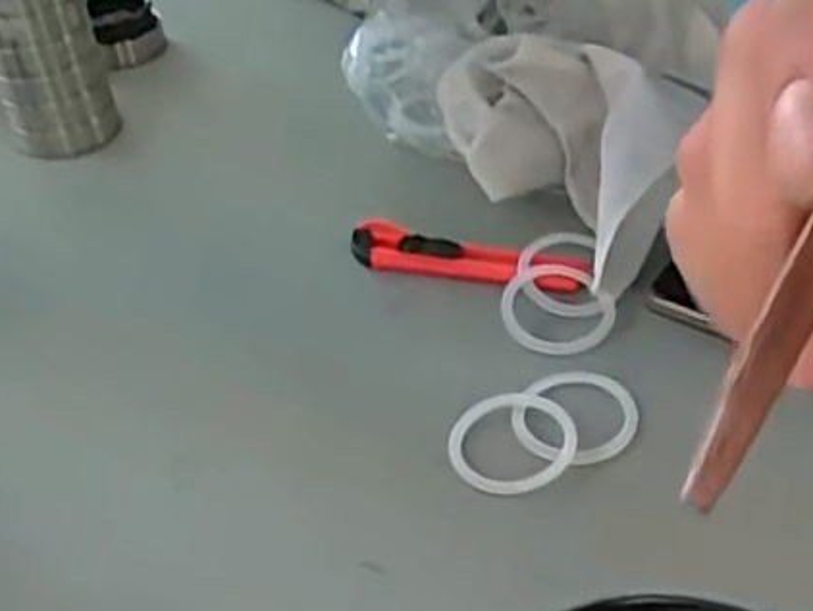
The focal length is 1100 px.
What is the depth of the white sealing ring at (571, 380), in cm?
51.1
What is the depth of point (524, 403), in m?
0.501
